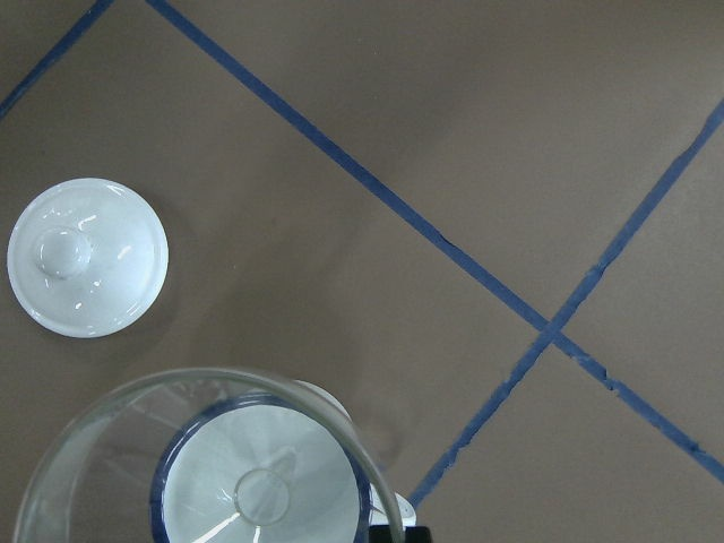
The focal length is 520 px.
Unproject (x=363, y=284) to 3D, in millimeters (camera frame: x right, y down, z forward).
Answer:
(1, 8, 370)

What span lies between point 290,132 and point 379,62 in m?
0.083

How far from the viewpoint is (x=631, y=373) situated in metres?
0.364

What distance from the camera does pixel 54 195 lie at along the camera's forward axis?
361mm

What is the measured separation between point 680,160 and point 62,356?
1.510ft

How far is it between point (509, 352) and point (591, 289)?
7.3cm

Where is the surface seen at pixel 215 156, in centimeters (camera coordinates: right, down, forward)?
(-10.5, -8.4, 37.6)

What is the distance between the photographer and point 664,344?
14.39 inches

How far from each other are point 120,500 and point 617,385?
31.4 cm

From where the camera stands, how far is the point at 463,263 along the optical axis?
370 mm

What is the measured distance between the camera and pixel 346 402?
365mm

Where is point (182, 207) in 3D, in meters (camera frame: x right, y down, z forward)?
(-0.128, -0.047, 0.375)

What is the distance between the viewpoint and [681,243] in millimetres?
370

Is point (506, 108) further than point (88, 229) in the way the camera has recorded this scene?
Yes

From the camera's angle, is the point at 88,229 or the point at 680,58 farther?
the point at 680,58

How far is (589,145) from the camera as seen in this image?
1.234 feet

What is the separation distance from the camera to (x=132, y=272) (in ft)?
1.166

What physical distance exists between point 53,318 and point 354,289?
0.204 metres

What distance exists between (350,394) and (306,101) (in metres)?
0.211

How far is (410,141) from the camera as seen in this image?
37.6cm
